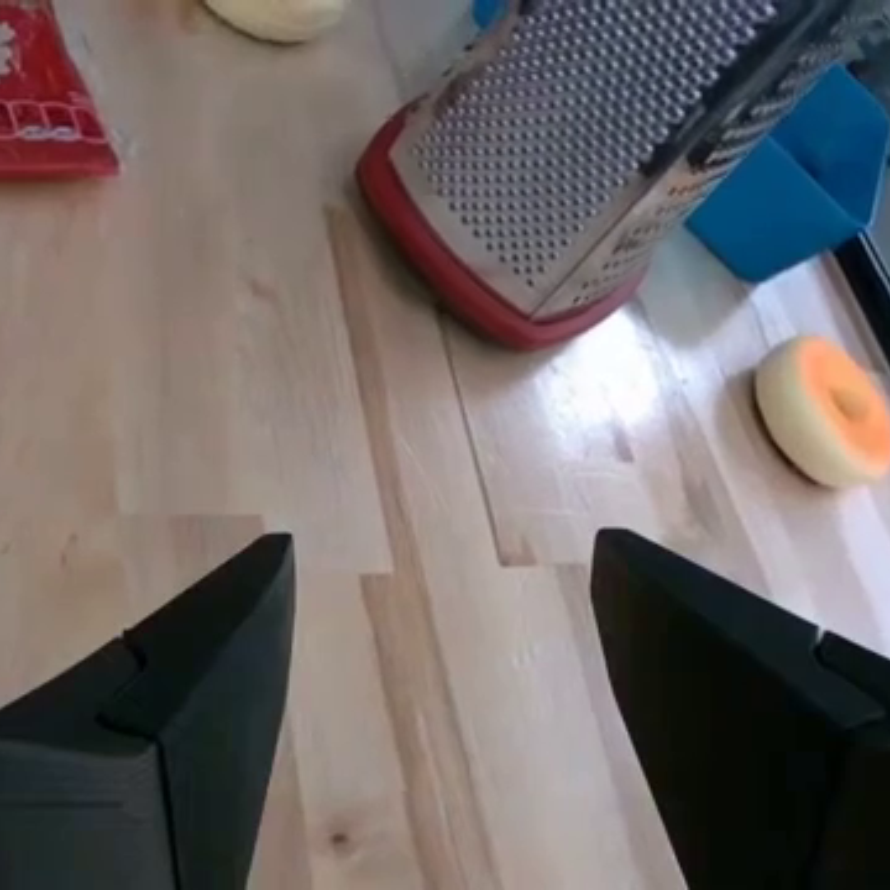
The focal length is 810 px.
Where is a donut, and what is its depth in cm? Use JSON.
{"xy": [822, 404], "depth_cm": 39.7}
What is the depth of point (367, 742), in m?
0.238
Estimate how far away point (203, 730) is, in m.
0.069
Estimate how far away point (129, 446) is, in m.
0.243
